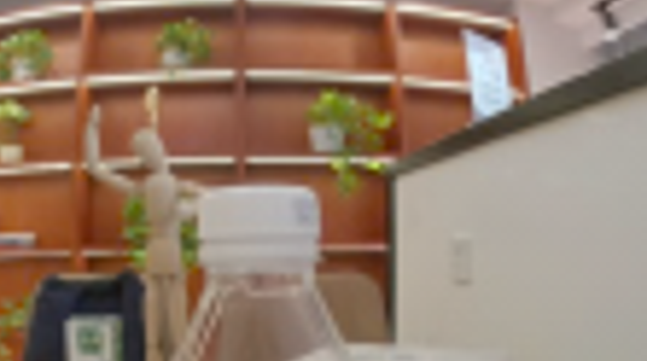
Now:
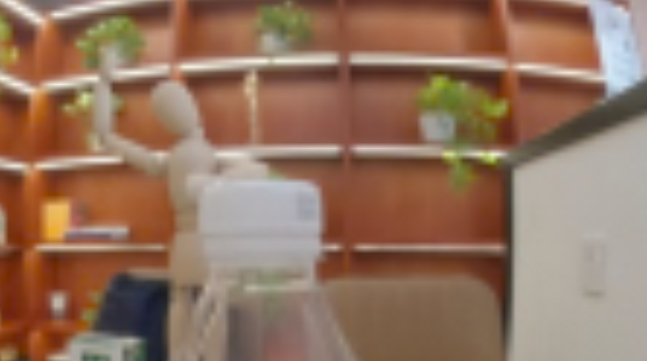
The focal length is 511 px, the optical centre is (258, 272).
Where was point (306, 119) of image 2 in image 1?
[203, 131]
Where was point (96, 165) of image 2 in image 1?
[4, 176]
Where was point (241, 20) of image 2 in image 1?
[144, 36]
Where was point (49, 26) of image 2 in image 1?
out of view
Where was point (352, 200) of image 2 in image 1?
hidden
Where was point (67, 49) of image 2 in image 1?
out of view
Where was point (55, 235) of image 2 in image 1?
out of view
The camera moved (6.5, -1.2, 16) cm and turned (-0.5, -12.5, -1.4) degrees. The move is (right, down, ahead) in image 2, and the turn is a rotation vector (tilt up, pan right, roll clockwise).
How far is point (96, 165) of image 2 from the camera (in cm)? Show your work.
In image 1: (4, 176)
Lens distortion: too large to triangulate
Depth ≈ 252.7 cm
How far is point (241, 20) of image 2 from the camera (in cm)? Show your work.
In image 1: (144, 36)
Lens distortion: too large to triangulate
Depth ≈ 239.1 cm
